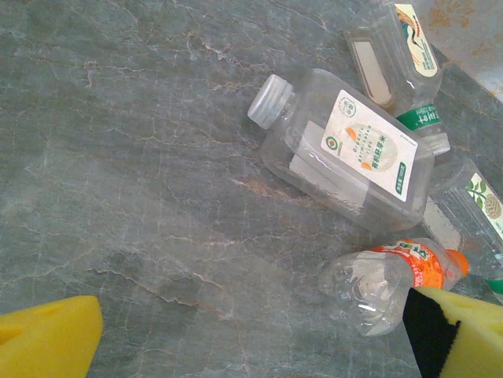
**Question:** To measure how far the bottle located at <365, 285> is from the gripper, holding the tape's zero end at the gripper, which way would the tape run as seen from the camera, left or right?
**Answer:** right

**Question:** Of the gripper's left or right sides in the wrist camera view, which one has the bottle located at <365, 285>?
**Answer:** right

